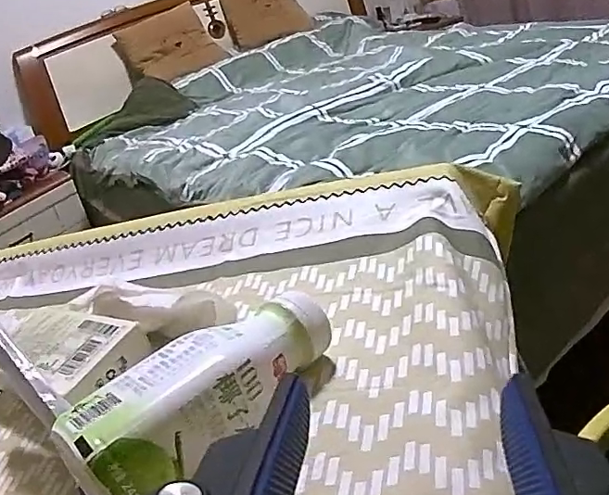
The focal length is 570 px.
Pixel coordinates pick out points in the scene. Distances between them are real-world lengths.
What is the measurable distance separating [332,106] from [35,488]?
1.357m

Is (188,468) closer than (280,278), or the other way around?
(188,468)

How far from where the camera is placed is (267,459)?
96mm

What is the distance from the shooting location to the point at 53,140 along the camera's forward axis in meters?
2.335

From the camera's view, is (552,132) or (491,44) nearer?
(552,132)

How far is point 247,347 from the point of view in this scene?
0.271m

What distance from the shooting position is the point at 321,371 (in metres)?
0.310

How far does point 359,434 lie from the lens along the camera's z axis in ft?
0.857

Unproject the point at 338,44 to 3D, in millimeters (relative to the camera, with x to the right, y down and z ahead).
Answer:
(140, -950, 2560)

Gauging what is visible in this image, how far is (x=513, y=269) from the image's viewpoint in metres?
0.844

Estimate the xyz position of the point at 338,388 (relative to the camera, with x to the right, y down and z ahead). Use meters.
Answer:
(0.017, 0.074, 0.294)

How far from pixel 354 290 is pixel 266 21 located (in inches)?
100.94

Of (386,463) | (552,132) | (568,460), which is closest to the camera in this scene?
(568,460)

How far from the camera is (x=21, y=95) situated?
7.497ft

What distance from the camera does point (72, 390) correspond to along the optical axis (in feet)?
0.993

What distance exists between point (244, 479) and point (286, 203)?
401mm

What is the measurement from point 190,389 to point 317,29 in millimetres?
2646

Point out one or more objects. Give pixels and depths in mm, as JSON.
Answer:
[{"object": "green bottle", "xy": [187, 386], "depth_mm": 246}]
